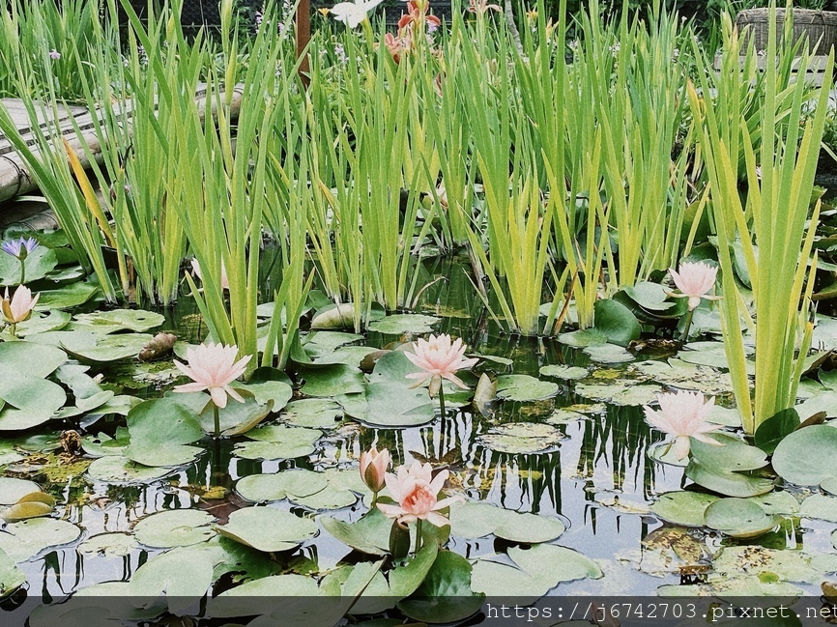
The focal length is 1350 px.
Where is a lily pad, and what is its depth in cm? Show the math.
Location: (501, 523)
Opposite edges: (448, 516), (563, 532)
Apparent size = sqrt((563 - 448)^2 + (532 - 516)^2) = 116 px
Physical size ≈ 18.5 cm
Distance from the camera = focal length * physical size / apparent size = 1350 * 18.5 / 116 = 215.3 cm
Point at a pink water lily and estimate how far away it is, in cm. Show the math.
Location: (683, 419)
Opposite edges: (658, 402), (720, 446)
Apparent size = sqrt((720 - 658)^2 + (446 - 402)^2) = 76 px
Physical size ≈ 12.4 cm
Distance from the camera = focal length * physical size / apparent size = 1350 * 12.4 / 76 = 220.3 cm
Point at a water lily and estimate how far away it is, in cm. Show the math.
Location: (213, 372)
Opposite edges: (174, 363), (241, 376)
Apparent size = sqrt((241 - 174)^2 + (376 - 363)^2) = 68 px
Physical size ≈ 11.8 cm
Distance from the camera = focal length * physical size / apparent size = 1350 * 11.8 / 68 = 234.3 cm
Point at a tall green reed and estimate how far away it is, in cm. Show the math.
Location: (764, 219)
Opposite edges: (769, 415), (772, 23)
Apparent size = sqrt((772 - 769)^2 + (415 - 23)^2) = 392 px
Physical size ≈ 69.3 cm
Distance from the camera = focal length * physical size / apparent size = 1350 * 69.3 / 392 = 238.7 cm
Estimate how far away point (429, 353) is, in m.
2.372
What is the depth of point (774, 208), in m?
2.308
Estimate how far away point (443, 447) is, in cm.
243.9
